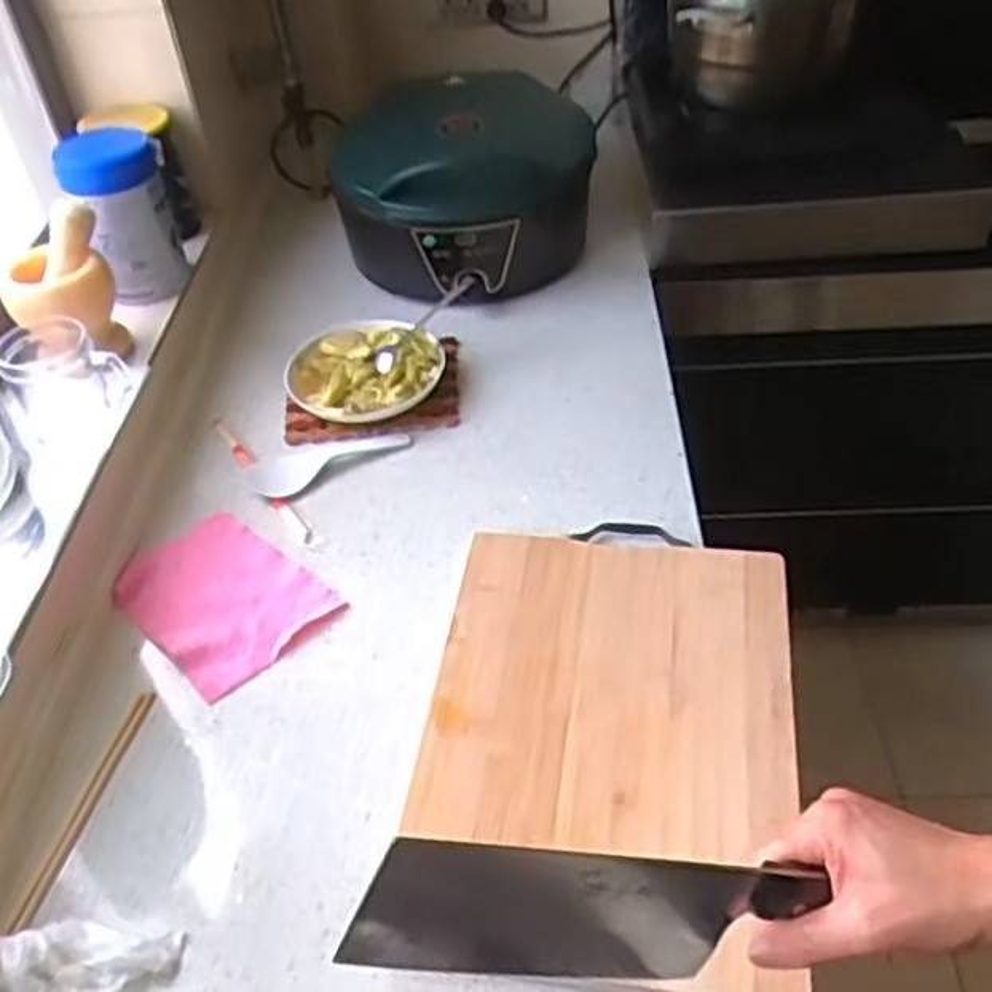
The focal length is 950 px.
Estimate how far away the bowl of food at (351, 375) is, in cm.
104.1
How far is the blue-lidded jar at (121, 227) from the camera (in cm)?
102.6
